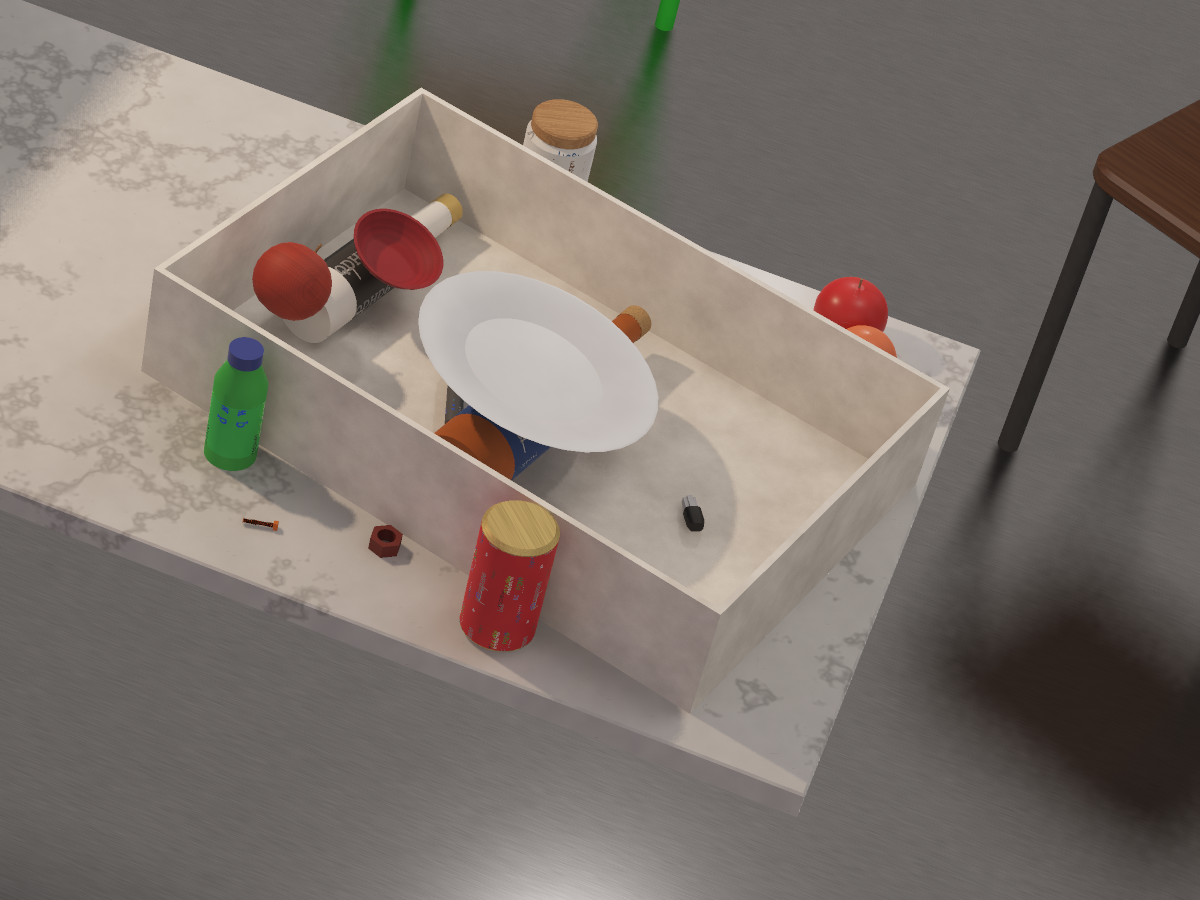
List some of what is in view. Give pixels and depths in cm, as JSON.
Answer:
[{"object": "can", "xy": [509, 575], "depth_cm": 258.3}, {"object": "nut", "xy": [388, 536], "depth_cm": 271.7}]

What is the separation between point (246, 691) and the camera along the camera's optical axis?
349.2 centimetres

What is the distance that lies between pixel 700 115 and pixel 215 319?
72.93 inches

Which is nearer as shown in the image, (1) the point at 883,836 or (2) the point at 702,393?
(2) the point at 702,393

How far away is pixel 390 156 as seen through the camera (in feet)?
9.921

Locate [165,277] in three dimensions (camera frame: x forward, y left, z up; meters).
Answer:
(2.740, 0.381, 0.151)

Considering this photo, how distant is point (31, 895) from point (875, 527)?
0.994 m

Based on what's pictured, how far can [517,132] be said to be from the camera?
436.7 cm

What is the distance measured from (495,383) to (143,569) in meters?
0.981

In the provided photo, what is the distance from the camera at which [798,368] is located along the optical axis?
2916 mm

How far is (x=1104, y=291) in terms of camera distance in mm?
4357

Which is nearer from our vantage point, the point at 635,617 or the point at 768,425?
the point at 635,617

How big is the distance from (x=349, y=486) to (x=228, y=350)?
0.535 feet

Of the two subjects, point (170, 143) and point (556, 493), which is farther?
point (170, 143)

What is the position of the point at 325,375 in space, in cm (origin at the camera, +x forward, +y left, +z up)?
(268.6, 23.6, 6.4)

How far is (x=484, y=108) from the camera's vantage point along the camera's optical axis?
4394mm

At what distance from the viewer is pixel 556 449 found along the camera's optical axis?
2.847 metres

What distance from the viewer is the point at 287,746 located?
344.4cm
